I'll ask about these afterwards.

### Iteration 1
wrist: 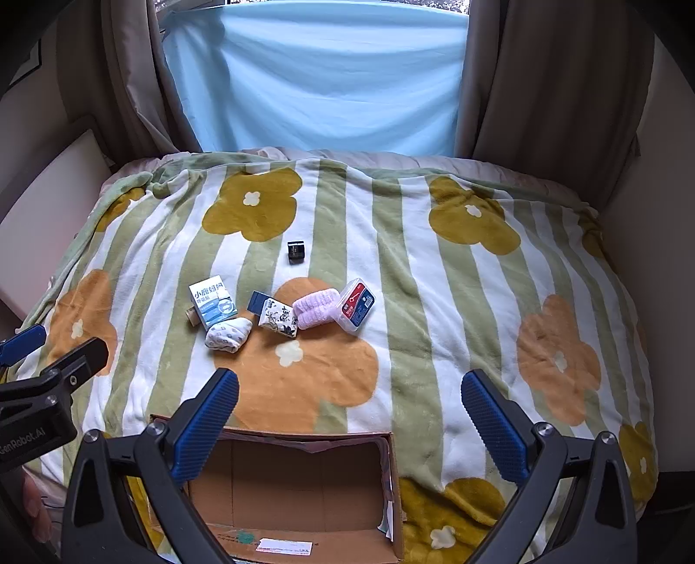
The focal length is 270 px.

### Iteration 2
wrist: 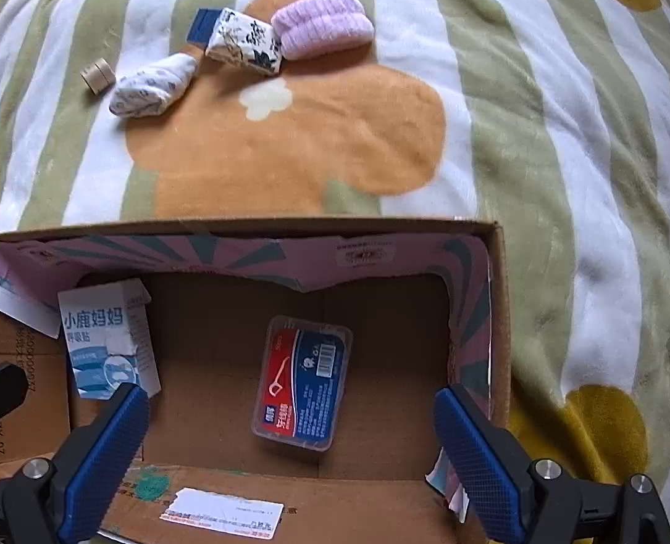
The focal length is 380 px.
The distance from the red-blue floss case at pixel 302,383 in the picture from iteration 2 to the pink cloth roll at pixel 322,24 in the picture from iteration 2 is 0.27 meters.
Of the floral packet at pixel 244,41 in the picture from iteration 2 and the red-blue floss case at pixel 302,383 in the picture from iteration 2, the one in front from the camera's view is the red-blue floss case.
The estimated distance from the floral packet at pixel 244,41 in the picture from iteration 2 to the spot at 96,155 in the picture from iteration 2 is 0.17 meters.
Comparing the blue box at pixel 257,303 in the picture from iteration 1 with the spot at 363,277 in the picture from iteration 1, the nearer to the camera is the blue box at pixel 257,303 in the picture from iteration 1.
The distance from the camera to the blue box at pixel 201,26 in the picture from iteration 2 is 0.27 meters.
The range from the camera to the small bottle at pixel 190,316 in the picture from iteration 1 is 0.41 meters.
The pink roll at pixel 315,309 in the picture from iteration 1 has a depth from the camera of 0.41 meters.
